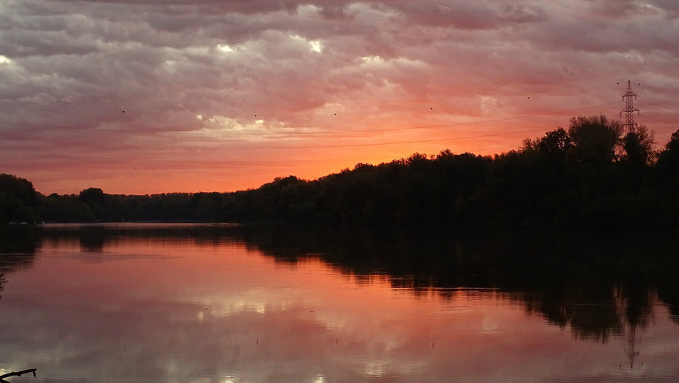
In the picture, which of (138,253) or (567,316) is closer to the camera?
(567,316)

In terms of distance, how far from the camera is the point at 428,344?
20387mm

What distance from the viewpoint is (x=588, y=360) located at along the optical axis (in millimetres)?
18132

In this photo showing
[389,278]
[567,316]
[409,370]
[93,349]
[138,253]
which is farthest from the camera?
[138,253]

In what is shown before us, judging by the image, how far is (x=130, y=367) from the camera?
1854cm

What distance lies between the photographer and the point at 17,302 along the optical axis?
3051 cm

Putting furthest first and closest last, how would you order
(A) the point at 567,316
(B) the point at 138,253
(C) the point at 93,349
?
(B) the point at 138,253
(A) the point at 567,316
(C) the point at 93,349

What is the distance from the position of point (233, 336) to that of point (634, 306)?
1320 centimetres

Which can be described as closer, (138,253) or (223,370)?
(223,370)

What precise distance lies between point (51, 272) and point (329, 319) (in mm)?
24709

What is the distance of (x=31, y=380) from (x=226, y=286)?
1816cm

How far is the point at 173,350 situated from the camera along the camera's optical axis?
20372 mm

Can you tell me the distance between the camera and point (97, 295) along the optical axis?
108ft

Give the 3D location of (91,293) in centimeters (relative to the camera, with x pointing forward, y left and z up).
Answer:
(3370, 1019, -419)

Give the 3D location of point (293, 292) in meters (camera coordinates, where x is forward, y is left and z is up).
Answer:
(32.27, 1.80, -3.98)

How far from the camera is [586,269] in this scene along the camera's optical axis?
131 feet

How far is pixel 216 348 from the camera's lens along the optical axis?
20377mm

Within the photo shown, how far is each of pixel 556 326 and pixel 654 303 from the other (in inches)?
234

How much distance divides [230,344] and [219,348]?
66 centimetres

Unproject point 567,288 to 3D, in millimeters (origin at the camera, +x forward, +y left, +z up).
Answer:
(31786, -8974, -3811)

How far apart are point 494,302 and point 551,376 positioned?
1126 cm

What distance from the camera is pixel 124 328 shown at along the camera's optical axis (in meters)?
24.1
